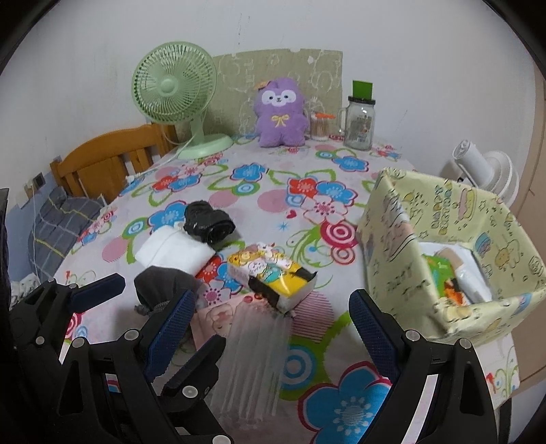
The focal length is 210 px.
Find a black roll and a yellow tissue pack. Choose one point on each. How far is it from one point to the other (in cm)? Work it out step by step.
Black roll: at (209, 222), depth ≈ 22.0 cm
Yellow tissue pack: at (273, 277), depth ≈ 17.5 cm
Gap across the image ≈ 8.4 cm
Depth gap = 22.0 - 17.5 = 4.5 cm
Total distance = √(gap across the image² + depth gap²) = √(8.4² + 4.5²) = 9.5 cm
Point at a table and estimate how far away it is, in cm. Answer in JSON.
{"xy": [259, 191], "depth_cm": 34.9}
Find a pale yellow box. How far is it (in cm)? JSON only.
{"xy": [398, 267], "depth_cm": 12.0}
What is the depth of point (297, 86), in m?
0.489
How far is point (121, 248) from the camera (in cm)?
26.6
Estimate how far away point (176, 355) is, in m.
0.154
